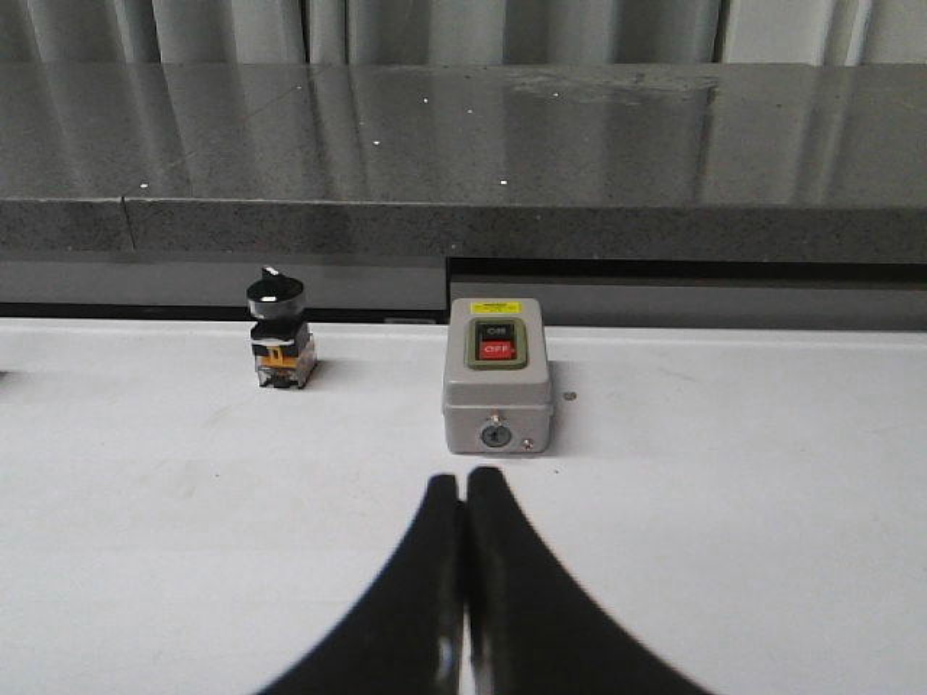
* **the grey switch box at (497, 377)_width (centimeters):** 5.7
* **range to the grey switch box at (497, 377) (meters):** 0.375
